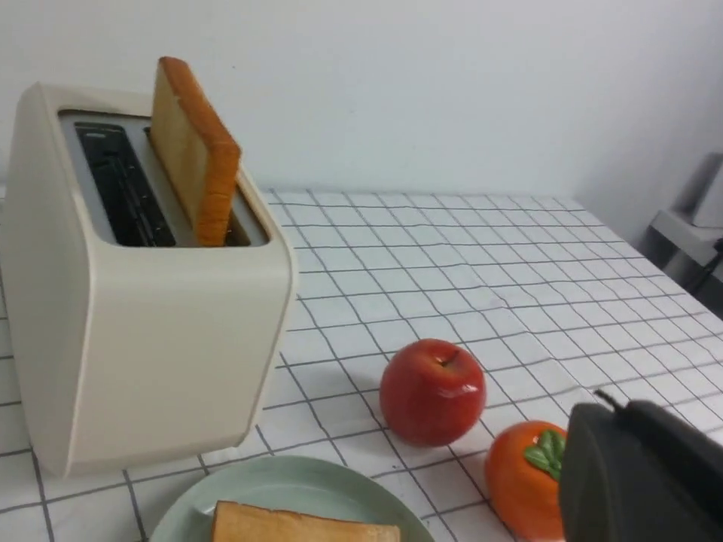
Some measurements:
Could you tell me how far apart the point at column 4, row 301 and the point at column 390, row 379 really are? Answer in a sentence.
The 3D distance between the point at column 4, row 301 and the point at column 390, row 379 comes to 302 millimeters.
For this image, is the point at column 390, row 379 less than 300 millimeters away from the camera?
nope
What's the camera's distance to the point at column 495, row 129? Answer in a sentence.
The range from the camera to the point at column 495, row 129 is 936 millimeters.
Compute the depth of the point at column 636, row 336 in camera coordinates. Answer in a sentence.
The point at column 636, row 336 sits 810 millimeters from the camera.
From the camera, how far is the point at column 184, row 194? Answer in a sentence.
The camera is separated from the point at column 184, row 194 by 403 millimeters.
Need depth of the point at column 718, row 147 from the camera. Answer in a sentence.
The distance from the camera to the point at column 718, row 147 is 1191 millimeters.
